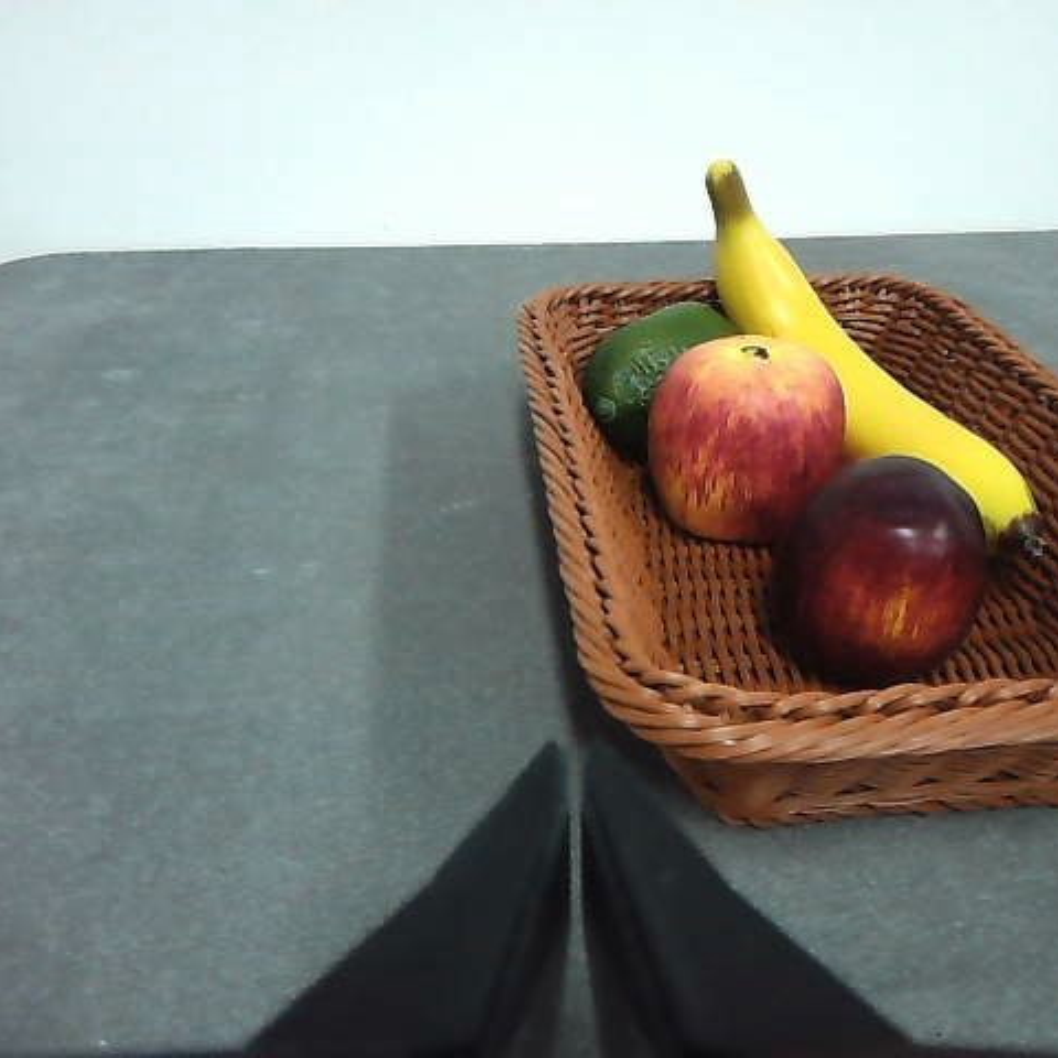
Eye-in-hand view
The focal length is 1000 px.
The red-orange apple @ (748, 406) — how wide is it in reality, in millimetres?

~67 millimetres

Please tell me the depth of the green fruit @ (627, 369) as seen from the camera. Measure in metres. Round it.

~0.40 metres

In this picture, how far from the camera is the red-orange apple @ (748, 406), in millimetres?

~332 millimetres

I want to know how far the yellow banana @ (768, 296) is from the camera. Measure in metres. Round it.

~0.41 metres

